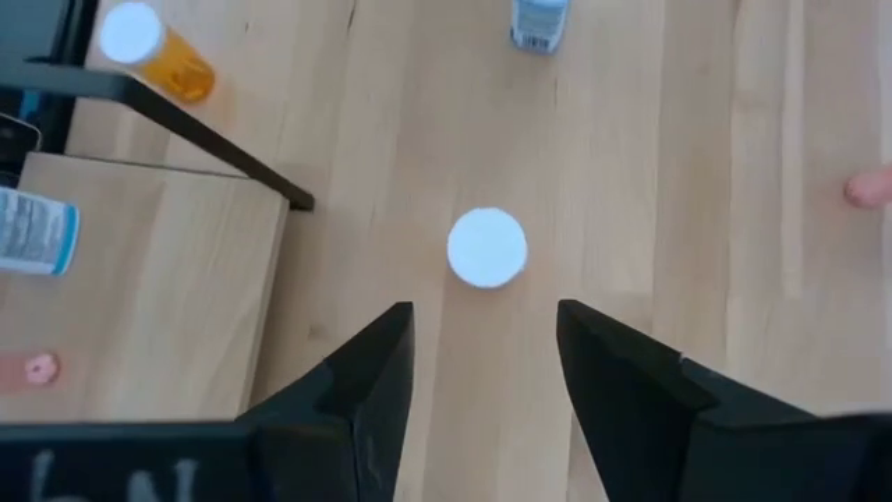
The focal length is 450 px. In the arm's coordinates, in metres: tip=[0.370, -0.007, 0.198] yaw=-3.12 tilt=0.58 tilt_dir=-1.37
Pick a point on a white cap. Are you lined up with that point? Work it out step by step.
White cap: at (488, 239)
Going straight down, the gripper lands at: (497, 341)
Offset right in the picture ≈ -0.003 m
Offset up in the picture ≈ 0.055 m
Picture right, in the arm's axes = (cos(yaw), sin(yaw)) = (cos(-3.12), sin(-3.12)) = (-1.000, -0.022)
Picture up, in the arm's axes = (-sin(yaw), cos(yaw)) = (0.022, -1.000)
Move = offset right * picture right + offset up * picture up = -0.003 * (-1.000, -0.022) + 0.055 * (0.022, -1.000) = (0.004, -0.055) m
Goal = tip + move = (0.370, -0.007) + (0.004, -0.055) = (0.374, -0.062) m
Length of the move = sqrt(0.004^2 + (-0.055)^2) = 0.055 m
Lined up (within 0.02 m)? 0.055 >= 0.02, so no
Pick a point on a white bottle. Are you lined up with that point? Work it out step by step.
White bottle: at (38, 221)
Going straight down, the gripper lands at: (497, 341)
Offset right in the picture ≈ -0.282 m
Offset up in the picture ≈ 0.071 m
Picture right, in the arm's axes = (cos(yaw), sin(yaw)) = (cos(-3.12), sin(-3.12)) = (-1.000, -0.022)
Picture up, in the arm's axes = (-sin(yaw), cos(yaw)) = (0.022, -1.000)
Move = offset right * picture right + offset up * picture up = -0.282 * (-1.000, -0.022) + 0.071 * (0.022, -1.000) = (0.284, -0.065) m
Goal = tip + move = (0.370, -0.007) + (0.284, -0.065) = (0.654, -0.072) m
Length of the move = sqrt(0.284^2 + (-0.065)^2) = 0.291 m
Lined up (within 0.02 m)? 0.291 >= 0.02, so no
